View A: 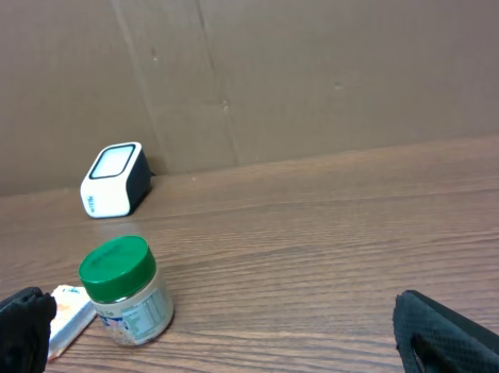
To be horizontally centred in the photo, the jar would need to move right.
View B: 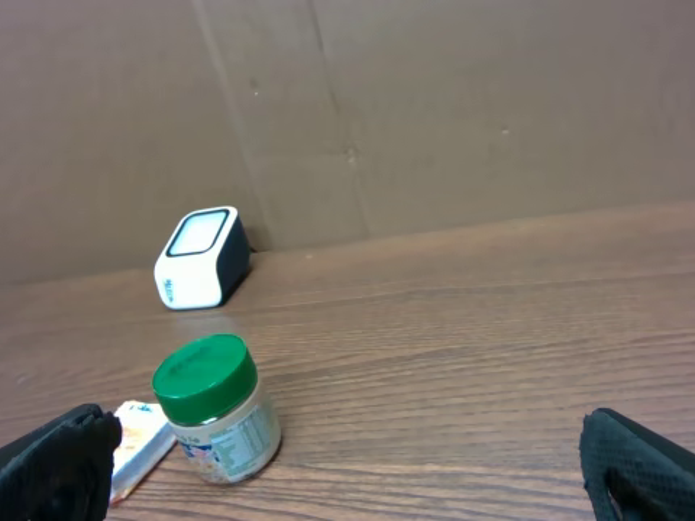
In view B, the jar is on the left.
